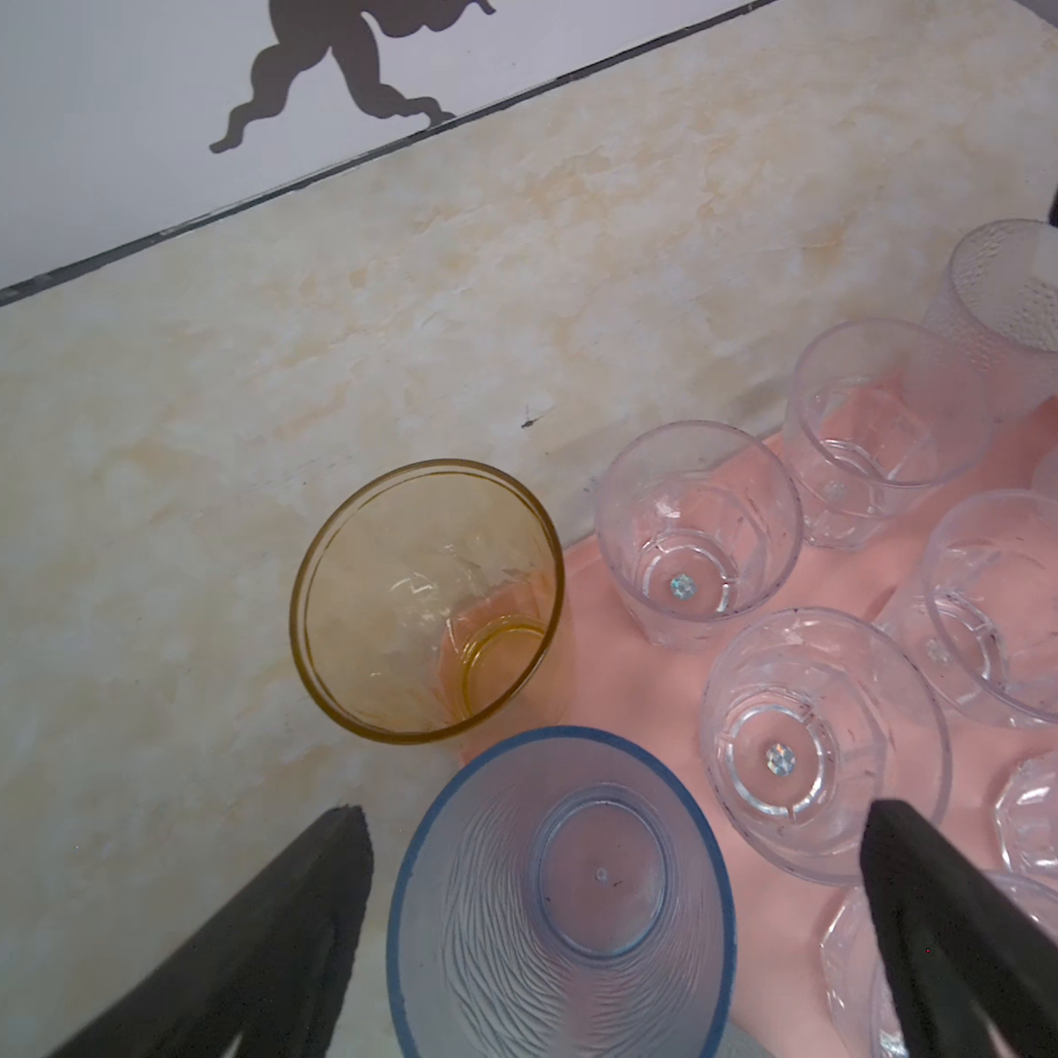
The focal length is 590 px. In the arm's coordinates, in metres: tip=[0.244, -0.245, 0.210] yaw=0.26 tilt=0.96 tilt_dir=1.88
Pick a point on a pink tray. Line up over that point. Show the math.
Pink tray: at (638, 685)
Going straight down, the gripper lands at: (634, 846)
Gap right in the picture ≈ 0.004 m
Gap up in the picture ≈ 0.067 m
Picture right, in the arm's axes = (cos(yaw), sin(yaw)) = (cos(0.26), sin(0.26)) = (0.966, 0.257)
Picture up, in the arm's axes = (-sin(yaw), cos(yaw)) = (-0.257, 0.966)
Move = gap right * picture right + gap up * picture up = 0.004 * (0.966, 0.257) + 0.067 * (-0.257, 0.966) = (-0.013, 0.066) m
Goal = tip + move = (0.244, -0.245) + (-0.013, 0.066) = (0.231, -0.179) m
Distance to move = sqrt((-0.013)^2 + 0.066^2) = 0.067 m
Lined up before the move (within 0.02 m)? 0.067 >= 0.02, so no
